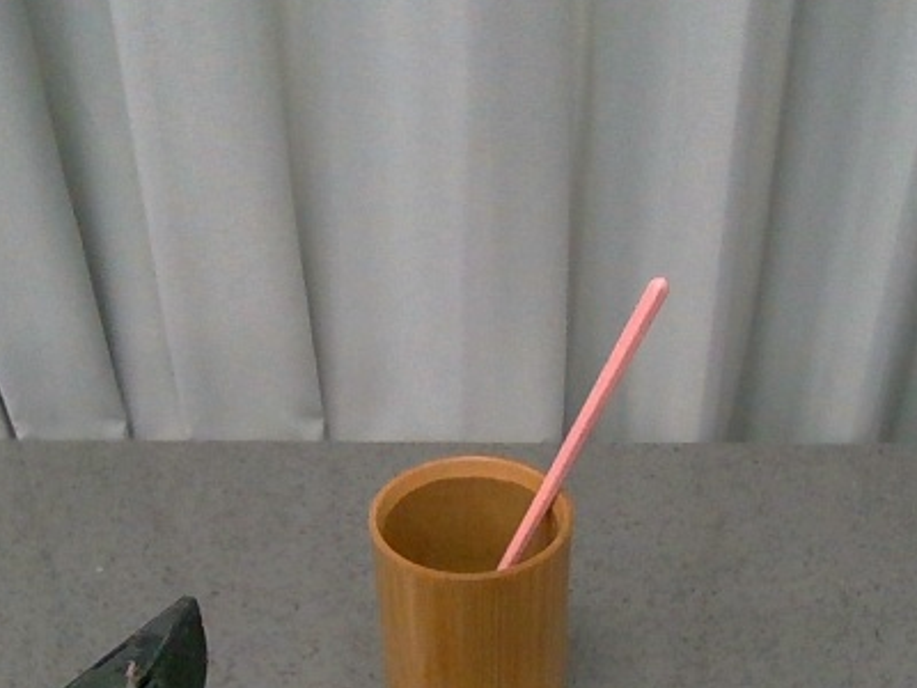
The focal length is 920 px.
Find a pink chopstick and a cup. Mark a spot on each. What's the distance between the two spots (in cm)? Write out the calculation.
Pink chopstick: at (652, 301), depth ~ 35.8 cm
Cup: at (473, 629), depth ~ 34.9 cm
Gap across the image ~ 14.4 cm
Depth gap = 35.8 - 34.9 = 0.9 cm
Straight-line distance = sqrt(gap across the image**2 + depth gap**2) = sqrt(14.4**2 + 0.9**2) = 14.4 cm
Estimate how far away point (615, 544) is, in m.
0.556
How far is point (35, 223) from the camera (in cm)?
56.5
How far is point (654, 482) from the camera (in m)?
0.611
